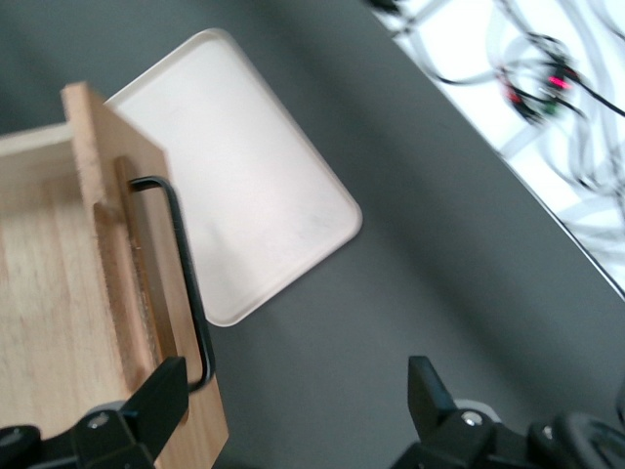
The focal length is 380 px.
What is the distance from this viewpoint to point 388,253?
54.9cm

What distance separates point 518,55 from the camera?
55.5cm

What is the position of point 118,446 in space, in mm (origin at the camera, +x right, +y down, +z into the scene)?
(-44, 47, 83)

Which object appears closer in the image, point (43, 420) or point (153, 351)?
point (153, 351)

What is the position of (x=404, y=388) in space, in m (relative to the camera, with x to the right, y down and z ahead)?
(0.126, 0.220, 0.537)

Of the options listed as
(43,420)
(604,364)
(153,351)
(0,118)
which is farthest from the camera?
(0,118)

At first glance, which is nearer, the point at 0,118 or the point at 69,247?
the point at 69,247

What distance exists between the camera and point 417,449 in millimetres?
77

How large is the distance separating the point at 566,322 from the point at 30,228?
2.123 feet

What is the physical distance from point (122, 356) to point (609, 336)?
625mm

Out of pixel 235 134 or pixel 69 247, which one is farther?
pixel 235 134

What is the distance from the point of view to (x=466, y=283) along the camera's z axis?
1.779 feet

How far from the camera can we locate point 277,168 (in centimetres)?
56.1

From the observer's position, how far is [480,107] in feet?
1.81

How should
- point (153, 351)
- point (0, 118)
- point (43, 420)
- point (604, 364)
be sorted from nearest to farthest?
point (153, 351)
point (43, 420)
point (604, 364)
point (0, 118)

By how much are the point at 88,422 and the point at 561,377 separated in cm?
61.5

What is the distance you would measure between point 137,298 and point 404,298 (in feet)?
1.35

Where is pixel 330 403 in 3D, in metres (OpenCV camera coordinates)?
(0.020, 0.242, 0.540)

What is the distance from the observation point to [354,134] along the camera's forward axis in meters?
0.56

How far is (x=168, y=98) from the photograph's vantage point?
57.1 cm

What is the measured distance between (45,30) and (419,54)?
58.0 centimetres

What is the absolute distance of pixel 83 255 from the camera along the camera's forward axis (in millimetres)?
293

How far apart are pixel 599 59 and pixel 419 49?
0.26 m
